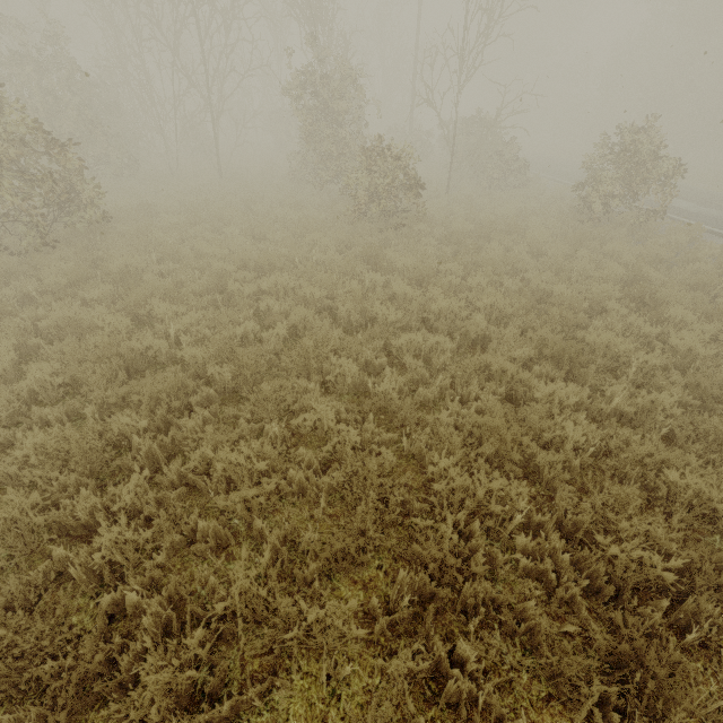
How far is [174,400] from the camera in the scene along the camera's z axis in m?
4.81

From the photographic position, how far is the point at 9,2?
24531 mm

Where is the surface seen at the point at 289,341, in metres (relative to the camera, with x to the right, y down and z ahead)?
(-1.25, -0.35, 6.32)

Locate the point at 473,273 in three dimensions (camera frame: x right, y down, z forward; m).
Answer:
(2.57, -2.00, 8.27)

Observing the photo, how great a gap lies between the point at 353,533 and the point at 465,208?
13.5 metres

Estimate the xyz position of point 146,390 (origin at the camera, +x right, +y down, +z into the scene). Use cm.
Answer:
(-266, 36, 446)

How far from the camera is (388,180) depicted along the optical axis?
1095 cm

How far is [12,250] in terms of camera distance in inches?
364

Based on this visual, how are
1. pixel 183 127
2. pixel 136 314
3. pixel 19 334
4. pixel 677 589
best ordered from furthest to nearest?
pixel 183 127 → pixel 136 314 → pixel 19 334 → pixel 677 589

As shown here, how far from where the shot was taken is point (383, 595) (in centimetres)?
321

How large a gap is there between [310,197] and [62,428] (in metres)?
12.8

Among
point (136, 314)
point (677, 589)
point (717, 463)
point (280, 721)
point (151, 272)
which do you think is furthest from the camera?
point (151, 272)

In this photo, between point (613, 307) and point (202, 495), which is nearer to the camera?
point (202, 495)

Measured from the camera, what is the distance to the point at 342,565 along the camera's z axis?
3.32 meters

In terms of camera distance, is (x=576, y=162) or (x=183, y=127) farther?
(x=576, y=162)

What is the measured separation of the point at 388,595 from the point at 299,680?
0.91 m

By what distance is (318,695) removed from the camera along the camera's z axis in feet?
8.64

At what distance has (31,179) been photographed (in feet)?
27.2

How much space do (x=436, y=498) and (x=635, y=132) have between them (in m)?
14.4

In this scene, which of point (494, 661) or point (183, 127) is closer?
point (494, 661)

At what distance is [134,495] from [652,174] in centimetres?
1640
